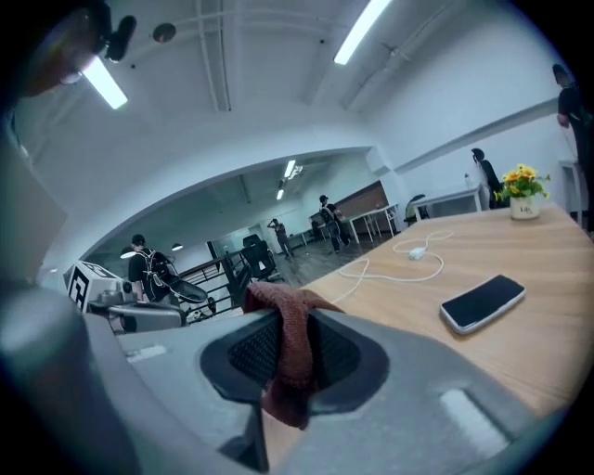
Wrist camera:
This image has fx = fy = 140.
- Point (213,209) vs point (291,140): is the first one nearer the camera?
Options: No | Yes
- No
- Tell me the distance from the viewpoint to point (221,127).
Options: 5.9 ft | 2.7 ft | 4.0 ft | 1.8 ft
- 5.9 ft
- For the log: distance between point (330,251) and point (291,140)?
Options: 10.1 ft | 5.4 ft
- 10.1 ft
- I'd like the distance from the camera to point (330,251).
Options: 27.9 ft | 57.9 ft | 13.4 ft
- 13.4 ft
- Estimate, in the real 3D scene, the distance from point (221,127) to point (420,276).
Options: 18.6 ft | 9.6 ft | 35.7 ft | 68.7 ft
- 9.6 ft
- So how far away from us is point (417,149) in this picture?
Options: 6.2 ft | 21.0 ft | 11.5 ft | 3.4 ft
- 6.2 ft
